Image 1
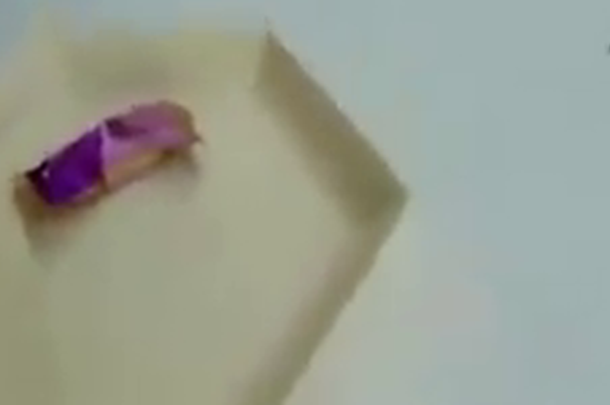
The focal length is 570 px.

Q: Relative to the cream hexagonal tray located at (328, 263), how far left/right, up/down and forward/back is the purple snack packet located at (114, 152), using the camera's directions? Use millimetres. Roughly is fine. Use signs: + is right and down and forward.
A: [-88, -48, 10]
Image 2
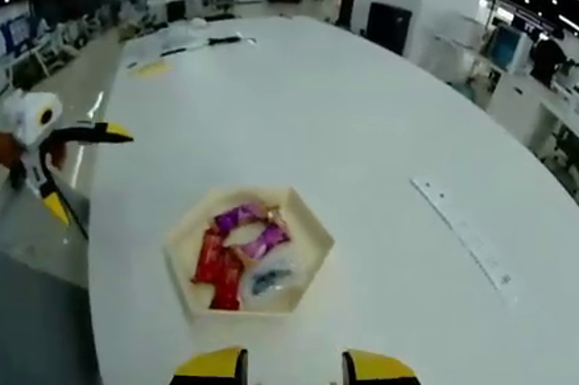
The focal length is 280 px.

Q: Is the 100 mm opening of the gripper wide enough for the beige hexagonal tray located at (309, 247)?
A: No.
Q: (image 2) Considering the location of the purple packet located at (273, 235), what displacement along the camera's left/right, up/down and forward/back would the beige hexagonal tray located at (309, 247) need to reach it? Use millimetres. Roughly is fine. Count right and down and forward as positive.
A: [-48, -17, -14]
